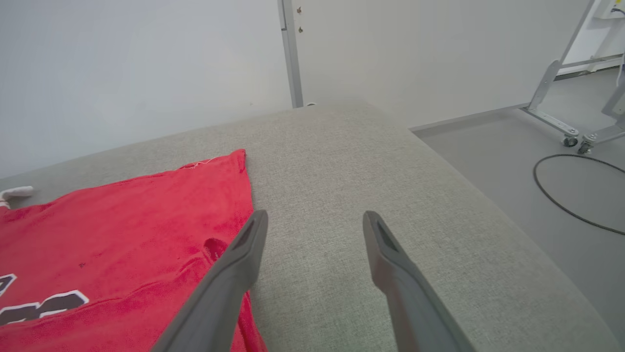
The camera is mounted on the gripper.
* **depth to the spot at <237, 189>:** 0.26 m
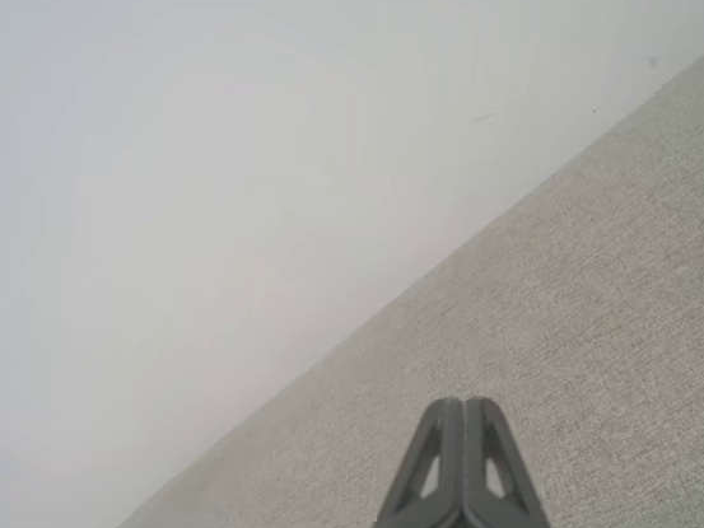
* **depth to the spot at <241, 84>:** 0.53 m
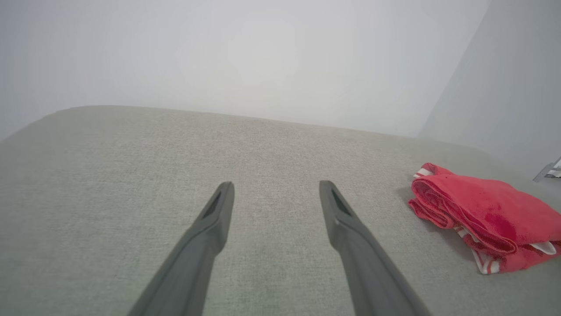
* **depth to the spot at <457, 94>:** 0.70 m
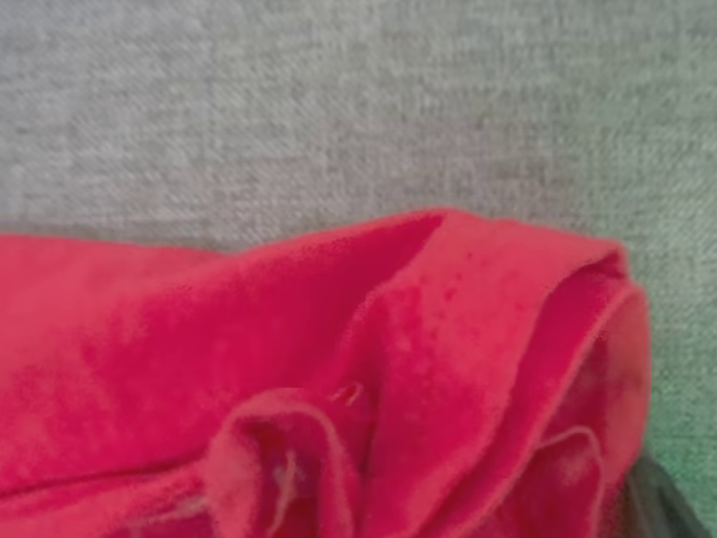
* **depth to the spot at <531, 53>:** 0.09 m
